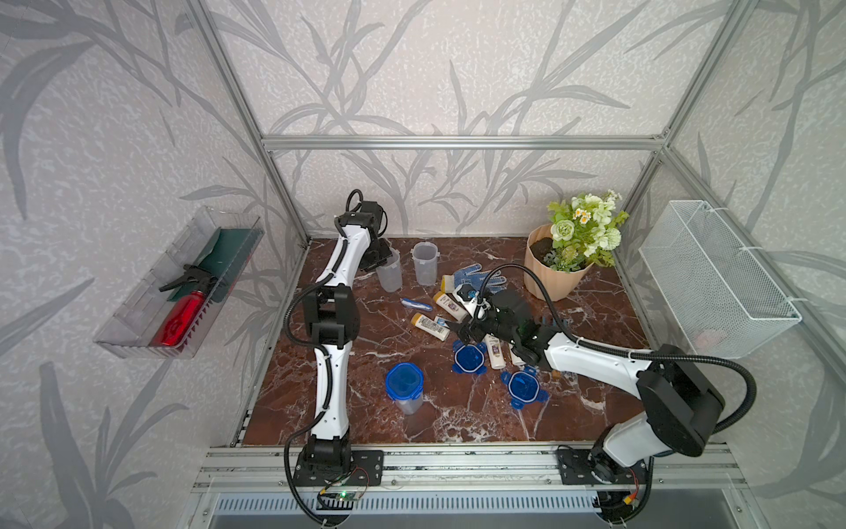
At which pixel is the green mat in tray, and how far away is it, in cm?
(227, 251), 77.7 cm
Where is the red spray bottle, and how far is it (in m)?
(198, 280), 0.661 m
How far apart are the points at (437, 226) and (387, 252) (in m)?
0.356
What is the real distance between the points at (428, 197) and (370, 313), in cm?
44.4
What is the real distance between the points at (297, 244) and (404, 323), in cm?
56.9
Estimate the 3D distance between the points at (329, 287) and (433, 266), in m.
0.434
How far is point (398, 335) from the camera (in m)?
0.976
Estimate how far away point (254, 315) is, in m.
0.968
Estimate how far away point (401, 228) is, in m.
1.254
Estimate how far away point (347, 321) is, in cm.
62.7
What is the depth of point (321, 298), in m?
0.653
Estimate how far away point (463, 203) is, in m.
1.166
